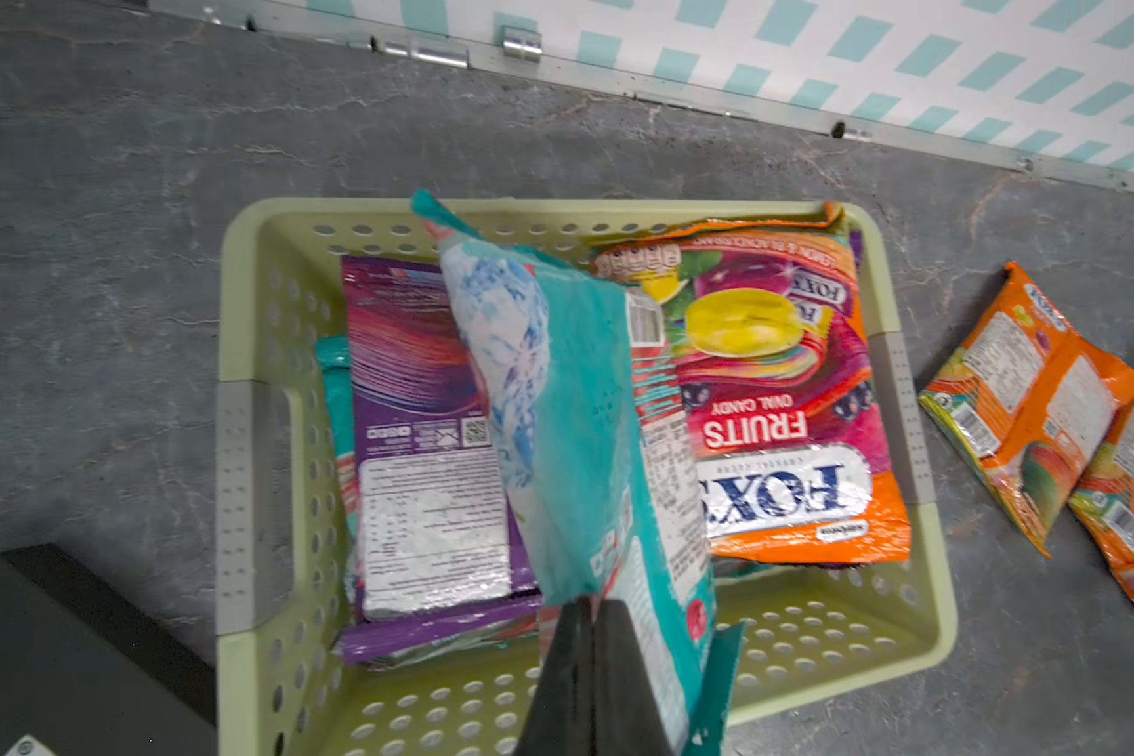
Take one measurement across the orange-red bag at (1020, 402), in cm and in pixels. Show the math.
True span ≈ 12.9 cm
Endpoints: (951, 356), (1094, 451)
Span in pixels = √((1094 - 951)² + (451 - 356)²) = 172 px
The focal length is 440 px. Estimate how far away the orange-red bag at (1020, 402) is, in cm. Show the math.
Distance = focal length · true span / span in pixels = 440 · 12.9 / 172 = 33.0 cm
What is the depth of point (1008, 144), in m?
0.416
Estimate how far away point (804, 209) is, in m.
0.224
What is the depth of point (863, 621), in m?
0.228
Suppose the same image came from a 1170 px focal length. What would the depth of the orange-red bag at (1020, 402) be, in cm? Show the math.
Distance = focal length · true span / span in pixels = 1170 · 12.9 / 172 = 87.8 cm
